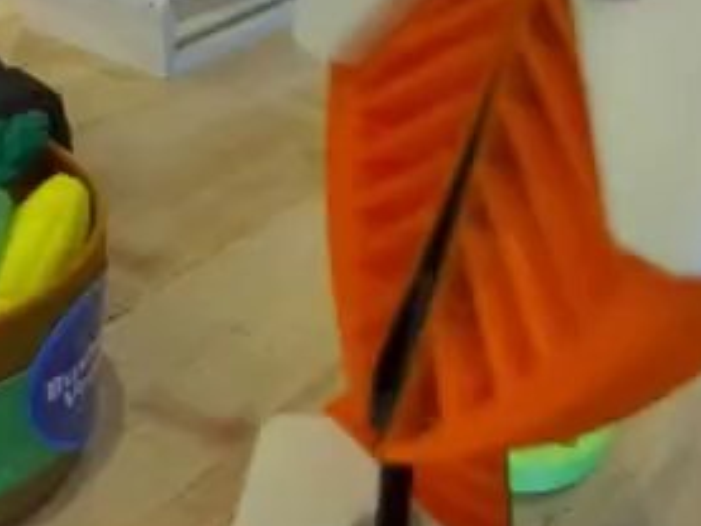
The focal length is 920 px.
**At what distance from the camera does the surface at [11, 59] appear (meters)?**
It's roughly 0.618 meters from the lens.

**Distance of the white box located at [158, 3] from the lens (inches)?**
Roughly 23.4 inches from the viewpoint.

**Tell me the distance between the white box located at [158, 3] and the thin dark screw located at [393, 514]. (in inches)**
approx 20.3 inches

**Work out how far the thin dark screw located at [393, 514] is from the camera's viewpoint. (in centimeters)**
It's about 13.1 centimeters away.

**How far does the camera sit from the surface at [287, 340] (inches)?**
Approximately 16.8 inches.

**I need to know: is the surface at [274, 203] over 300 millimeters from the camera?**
yes

